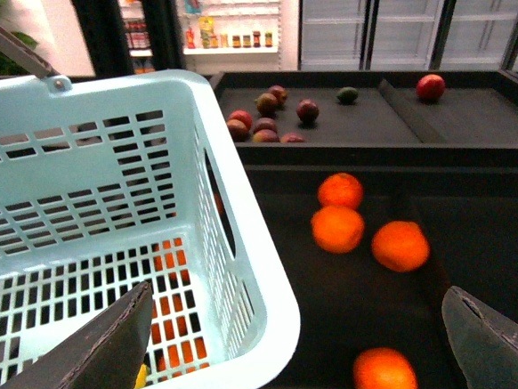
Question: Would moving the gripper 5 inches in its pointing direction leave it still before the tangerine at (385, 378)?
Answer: yes

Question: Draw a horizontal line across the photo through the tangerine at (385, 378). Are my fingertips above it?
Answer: Yes.

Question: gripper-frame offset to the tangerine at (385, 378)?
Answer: You'd move 135 millimetres to the right, 315 millimetres down and 198 millimetres forward.

